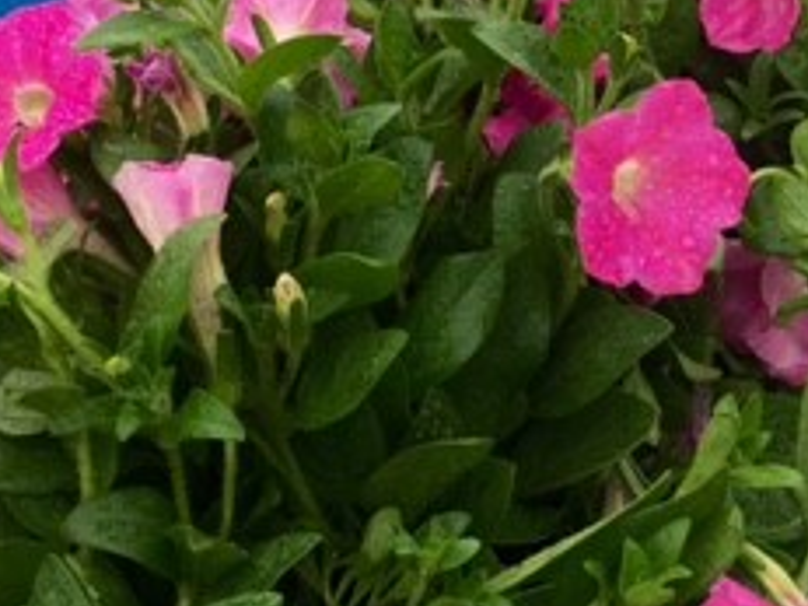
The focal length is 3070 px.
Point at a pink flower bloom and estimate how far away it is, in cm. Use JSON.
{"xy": [655, 190], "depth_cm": 84.1}
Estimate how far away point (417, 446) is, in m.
0.819
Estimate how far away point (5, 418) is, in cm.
79.7
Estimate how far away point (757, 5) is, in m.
0.913
